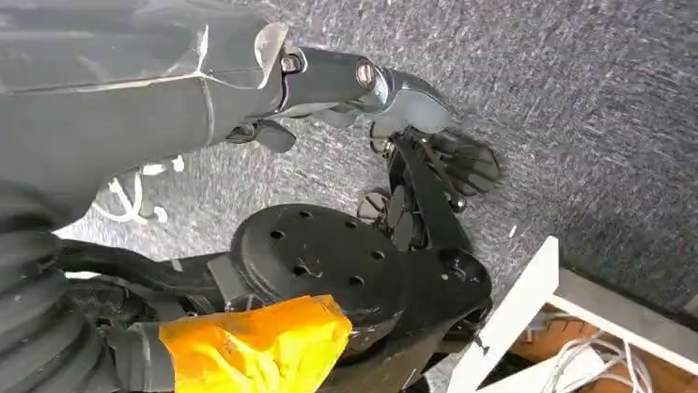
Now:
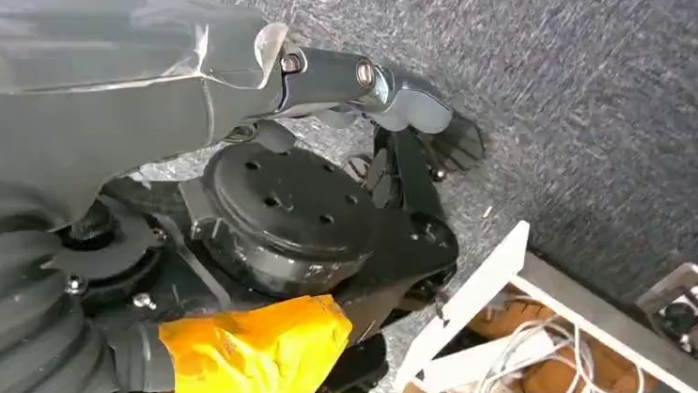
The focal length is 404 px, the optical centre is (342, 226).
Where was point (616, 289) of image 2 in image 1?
[662, 296]
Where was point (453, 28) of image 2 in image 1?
[452, 57]
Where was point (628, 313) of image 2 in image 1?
[678, 321]
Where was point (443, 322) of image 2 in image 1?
[483, 349]
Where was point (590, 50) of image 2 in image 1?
[594, 61]
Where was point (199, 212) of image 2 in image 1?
[231, 290]
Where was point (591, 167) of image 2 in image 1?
[614, 175]
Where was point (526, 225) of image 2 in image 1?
[555, 240]
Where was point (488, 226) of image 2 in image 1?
[515, 245]
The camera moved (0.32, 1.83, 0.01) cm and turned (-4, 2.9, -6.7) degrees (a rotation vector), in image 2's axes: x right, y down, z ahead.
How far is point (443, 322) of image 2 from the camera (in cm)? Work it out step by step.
In image 1: (483, 349)
Lens distortion: small
Without the rotation = (483, 349) rotated by (4, -2.9, 6.7) degrees = (445, 331)
Shift in y = 331 − 322 = 9 px, too small to triangulate
Depth ≈ 73.3 cm
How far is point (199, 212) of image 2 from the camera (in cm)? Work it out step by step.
In image 1: (231, 290)
Lens distortion: small
Without the rotation = (231, 290) rotated by (4, -2.9, 6.7) degrees = (204, 248)
Shift in y = 248 − 212 = 36 px
Pixels from centre = 248 − 226 = 22 px
Depth = (focal length × move down − pixels from centre × move ahead) ÷ shift = (404 × 1.83 − 22 × 0.01) ÷ 36 = (739.32 − 0.22) ÷ 36 = 739.1 ÷ 36 = 20.5 cm
